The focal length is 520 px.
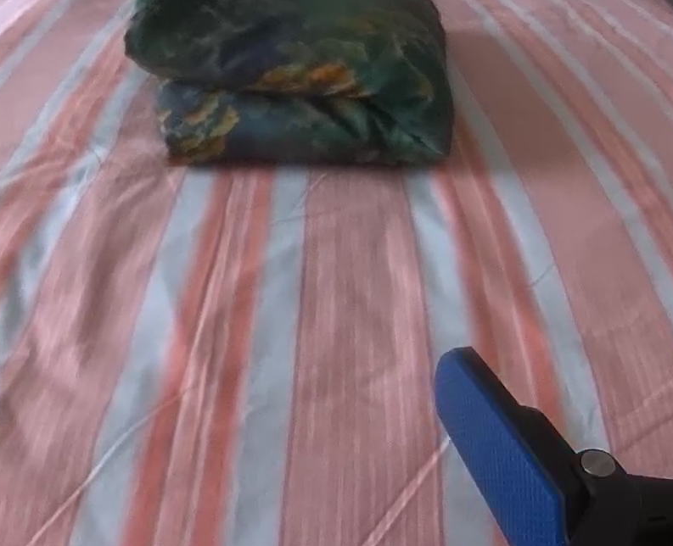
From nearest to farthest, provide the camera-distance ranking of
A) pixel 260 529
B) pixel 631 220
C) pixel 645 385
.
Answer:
pixel 260 529, pixel 645 385, pixel 631 220

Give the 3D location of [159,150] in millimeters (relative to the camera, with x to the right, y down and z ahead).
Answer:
(-158, -110, 442)

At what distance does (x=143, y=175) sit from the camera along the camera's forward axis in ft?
1.37

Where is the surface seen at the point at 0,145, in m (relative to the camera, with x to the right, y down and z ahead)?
(-0.333, -0.123, 0.434)

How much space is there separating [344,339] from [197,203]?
0.17 m

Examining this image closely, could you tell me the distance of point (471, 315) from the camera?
34.6 cm

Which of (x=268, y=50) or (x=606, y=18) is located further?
(x=606, y=18)

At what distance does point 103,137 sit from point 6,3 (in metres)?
0.67

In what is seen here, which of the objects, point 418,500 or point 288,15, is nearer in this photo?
point 418,500

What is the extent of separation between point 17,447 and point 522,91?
61.3 centimetres

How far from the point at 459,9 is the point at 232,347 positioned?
70.0cm

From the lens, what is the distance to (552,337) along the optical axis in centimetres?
34.3

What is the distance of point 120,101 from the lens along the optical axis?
1.631 feet

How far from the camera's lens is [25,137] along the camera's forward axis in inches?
17.48

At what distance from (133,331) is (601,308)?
0.33 meters

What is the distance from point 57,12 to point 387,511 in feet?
2.75

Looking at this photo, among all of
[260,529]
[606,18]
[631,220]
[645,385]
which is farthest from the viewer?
[606,18]

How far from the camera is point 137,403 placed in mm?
278

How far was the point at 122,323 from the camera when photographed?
1.035ft

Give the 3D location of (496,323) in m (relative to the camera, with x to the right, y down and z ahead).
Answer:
(0.110, 0.036, 0.346)

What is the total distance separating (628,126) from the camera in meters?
0.55

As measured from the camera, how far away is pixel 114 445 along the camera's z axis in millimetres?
258

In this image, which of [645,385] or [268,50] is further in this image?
[268,50]
